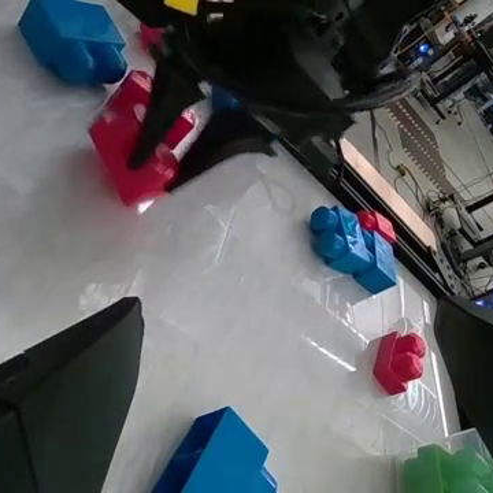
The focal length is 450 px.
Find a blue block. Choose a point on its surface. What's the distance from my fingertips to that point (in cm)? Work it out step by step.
Where the fingertips would meet: pixel (288, 323), depth ≈ 10.9 cm
Blue block: pixel (70, 32), depth ≈ 31.2 cm
Ahead = object depth - fingertip depth = 31.2 - 10.9 = 20.3 cm
Right of the fingertips ≈ -13.4 cm
Down from the fingertips ≈ -17.1 cm
Total distance = sqrt(ahead^2 + right^2 + down^2) = sqrt(20.3^2 + (-13.4)^2 + (-17.1)^2) = 29.7 cm
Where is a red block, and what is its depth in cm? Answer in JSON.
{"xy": [374, 221], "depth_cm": 54.2}
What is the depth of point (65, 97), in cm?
33.1
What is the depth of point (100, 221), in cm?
30.0
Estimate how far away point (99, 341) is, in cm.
8.0
